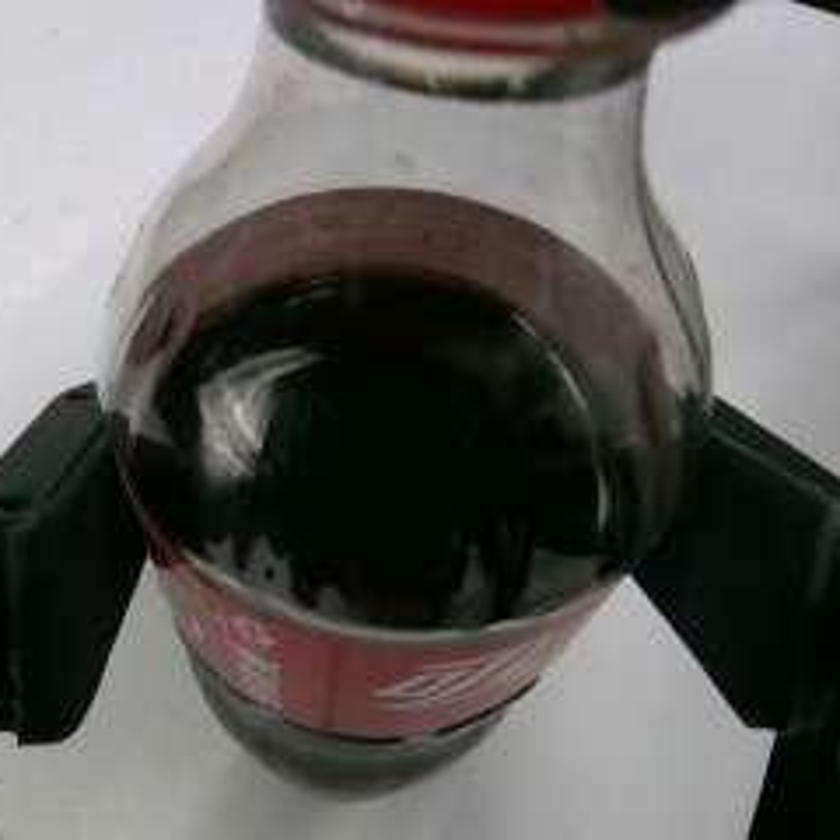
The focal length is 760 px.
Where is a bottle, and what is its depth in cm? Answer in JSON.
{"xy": [404, 386], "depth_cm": 6.7}
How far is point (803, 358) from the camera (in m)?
0.245
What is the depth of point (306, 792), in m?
0.169
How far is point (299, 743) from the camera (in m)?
0.105
